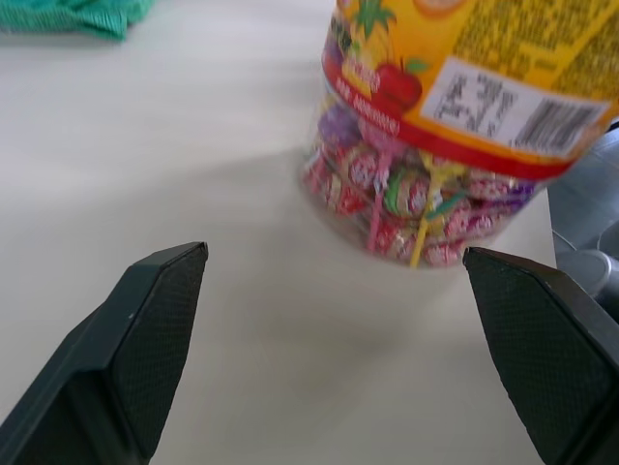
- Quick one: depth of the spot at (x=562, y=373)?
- 6.3cm
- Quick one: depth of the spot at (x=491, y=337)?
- 8.7cm
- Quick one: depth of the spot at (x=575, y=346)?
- 6.1cm
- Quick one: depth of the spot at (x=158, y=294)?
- 7.0cm
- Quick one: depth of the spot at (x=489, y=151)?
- 11.7cm
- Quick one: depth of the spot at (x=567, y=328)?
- 6.3cm
